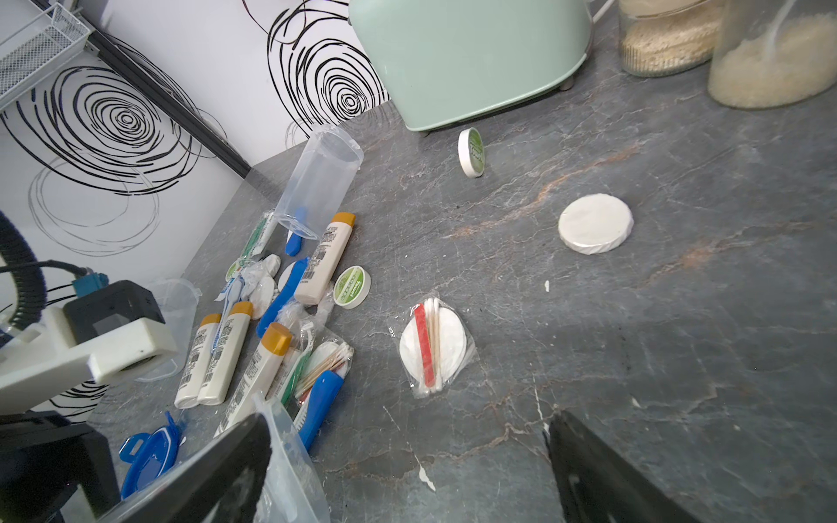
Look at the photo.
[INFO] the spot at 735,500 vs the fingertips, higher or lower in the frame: Lower
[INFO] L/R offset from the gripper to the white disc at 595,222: Right: 13.3 cm
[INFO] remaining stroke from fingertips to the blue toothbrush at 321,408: 11.1 cm
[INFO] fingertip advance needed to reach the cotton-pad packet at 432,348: 11.7 cm
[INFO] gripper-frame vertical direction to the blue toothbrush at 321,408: Down
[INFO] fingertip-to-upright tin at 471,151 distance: 26.2 cm
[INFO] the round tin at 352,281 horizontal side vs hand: Left
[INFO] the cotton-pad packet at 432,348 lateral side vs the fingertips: Right
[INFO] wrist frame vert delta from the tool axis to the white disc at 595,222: Up: 1.6 cm
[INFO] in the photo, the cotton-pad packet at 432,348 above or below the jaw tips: Above
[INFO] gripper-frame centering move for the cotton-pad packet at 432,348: Right: 1.6 cm, down: 7.5 cm
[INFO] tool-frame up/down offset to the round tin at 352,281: Down: 7.4 cm
